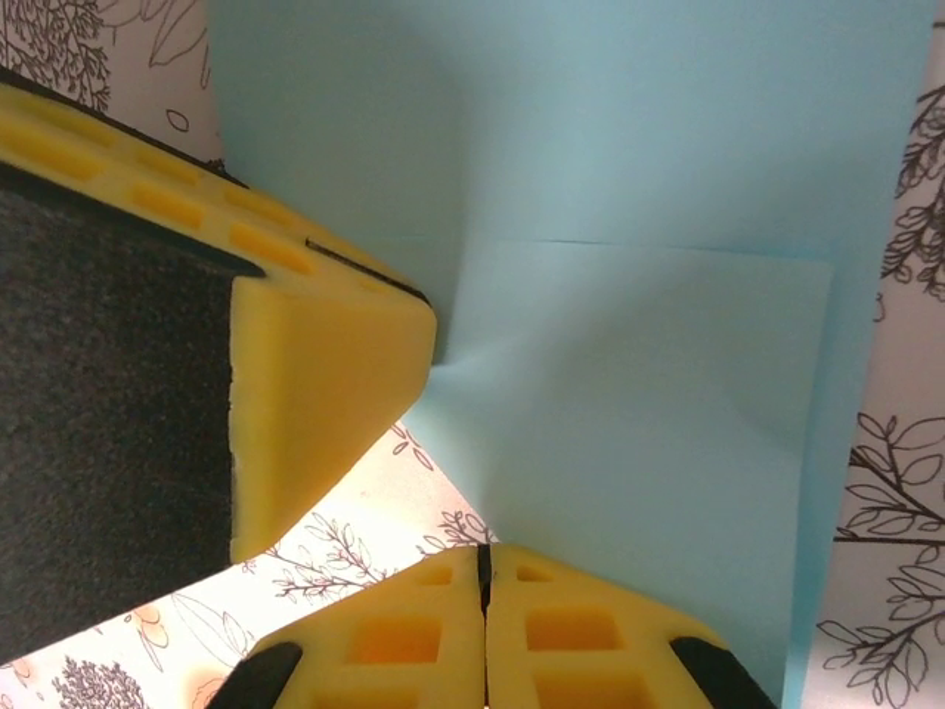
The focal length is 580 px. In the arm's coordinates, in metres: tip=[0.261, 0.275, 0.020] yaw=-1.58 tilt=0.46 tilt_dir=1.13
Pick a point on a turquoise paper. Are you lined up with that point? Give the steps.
Turquoise paper: at (434, 129)
Spot straight below the gripper: (501, 549)
Offset right in the picture ≈ -0.010 m
Offset up in the picture ≈ 0.069 m
Picture right, in the arm's axes = (cos(yaw), sin(yaw)) = (cos(-1.58), sin(-1.58)) = (-0.009, -1.000)
Picture up, in the arm's axes = (-sin(yaw), cos(yaw)) = (1.000, -0.009)
Move = offset right × picture right + offset up × picture up = -0.010 × (-0.009, -1.000) + 0.069 × (1.000, -0.009) = (0.069, 0.009) m
Goal = tip + move = (0.261, 0.275) + (0.069, 0.009) = (0.330, 0.284) m
Length of the move = √(0.069² + 0.009²) = 0.070 m
Lined up (within 0.02 m)? 0.070 ≥ 0.02, so no
